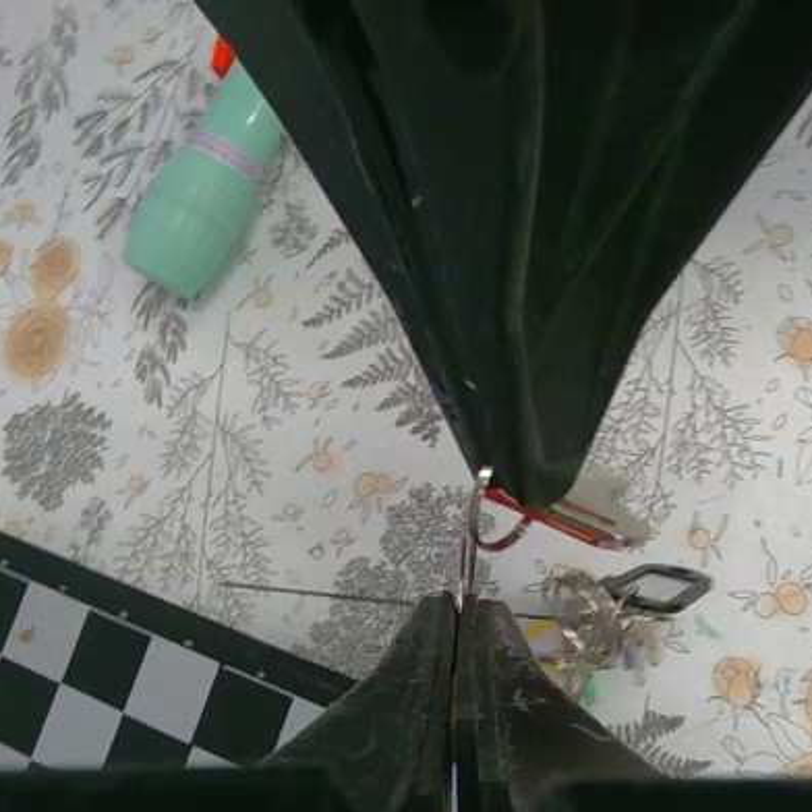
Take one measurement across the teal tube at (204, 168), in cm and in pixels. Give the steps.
Physical span ≈ 4.2 cm
Opposite edges: (172, 153), (261, 196)
Span in pixels = √((261 − 172)² + (196 − 153)²) = 99 px
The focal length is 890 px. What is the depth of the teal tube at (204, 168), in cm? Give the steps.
Distance from the camera = focal length × physical span / span in pixels = 890 × 4.2 / 99 = 37.8 cm
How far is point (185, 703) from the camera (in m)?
0.379
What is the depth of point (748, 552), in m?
0.355
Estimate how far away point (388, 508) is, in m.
0.394
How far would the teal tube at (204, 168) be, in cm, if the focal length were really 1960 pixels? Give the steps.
Distance from the camera = focal length × physical span / span in pixels = 1960 × 4.2 / 99 = 83.2 cm
